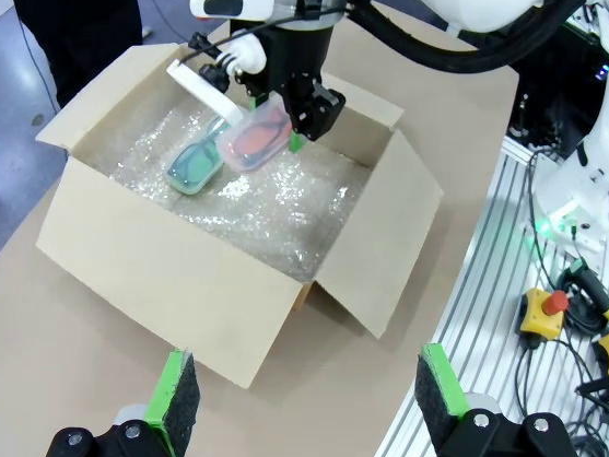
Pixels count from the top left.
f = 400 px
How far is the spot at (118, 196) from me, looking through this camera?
Close to 42.6 cm.
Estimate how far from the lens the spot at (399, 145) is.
The spot at (399, 145) sits about 49.7 cm away.
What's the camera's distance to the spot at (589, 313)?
67.1 cm.
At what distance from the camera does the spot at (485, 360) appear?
Its depth is about 62.6 cm.
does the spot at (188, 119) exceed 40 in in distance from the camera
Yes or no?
No.
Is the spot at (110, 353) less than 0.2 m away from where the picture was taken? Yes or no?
No.
